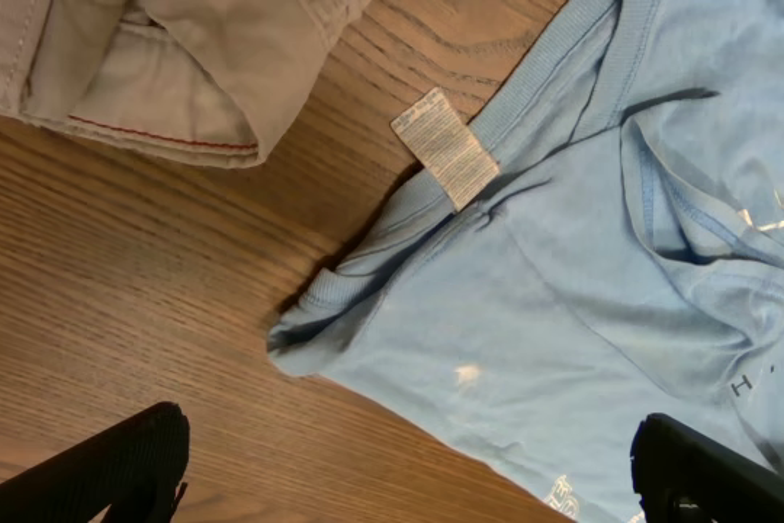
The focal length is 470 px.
For the fingertips to be even with the blue cloth @ (646, 282), the arm must advance 6.0 in.
I need to move sideways to line up with the blue cloth @ (646, 282), and the move is 5.0 in right.
